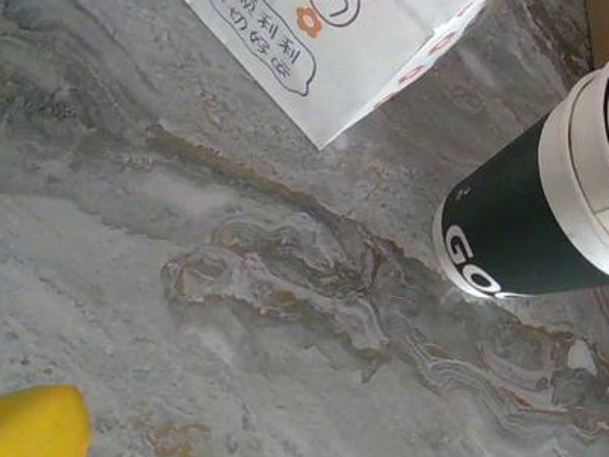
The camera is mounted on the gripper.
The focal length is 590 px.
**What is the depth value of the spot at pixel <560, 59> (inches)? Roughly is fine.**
Approximately 15 inches

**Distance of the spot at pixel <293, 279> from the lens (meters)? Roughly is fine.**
Approximately 0.27 meters

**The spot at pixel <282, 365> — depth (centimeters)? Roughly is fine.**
Approximately 26 centimeters

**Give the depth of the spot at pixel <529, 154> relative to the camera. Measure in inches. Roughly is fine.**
Approximately 9 inches

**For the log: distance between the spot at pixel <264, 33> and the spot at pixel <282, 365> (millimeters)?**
Approximately 142 millimeters

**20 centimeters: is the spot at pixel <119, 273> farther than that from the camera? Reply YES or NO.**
YES

